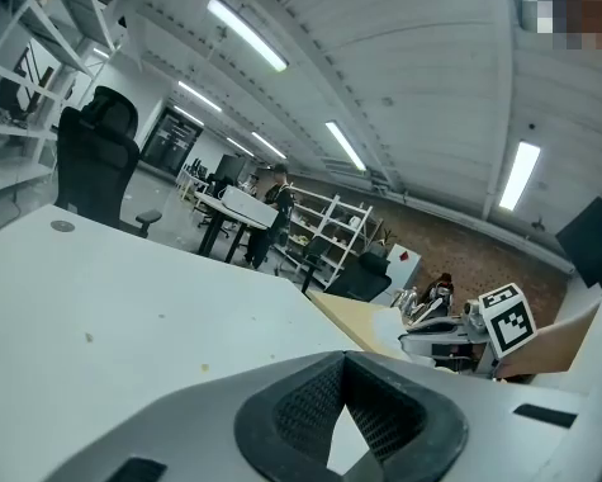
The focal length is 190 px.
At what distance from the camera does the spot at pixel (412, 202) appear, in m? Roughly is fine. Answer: Around 3.5 metres
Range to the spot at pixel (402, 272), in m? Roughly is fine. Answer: Around 2.9 metres
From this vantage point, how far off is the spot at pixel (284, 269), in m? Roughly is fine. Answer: Around 3.9 metres
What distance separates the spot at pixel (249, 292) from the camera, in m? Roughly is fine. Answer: Around 0.5 metres
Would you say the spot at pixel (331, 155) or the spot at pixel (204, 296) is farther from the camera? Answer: The spot at pixel (331, 155)
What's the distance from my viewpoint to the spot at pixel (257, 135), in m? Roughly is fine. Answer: Around 5.1 metres
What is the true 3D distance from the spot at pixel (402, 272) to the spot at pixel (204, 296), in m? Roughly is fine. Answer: Around 3.2 metres
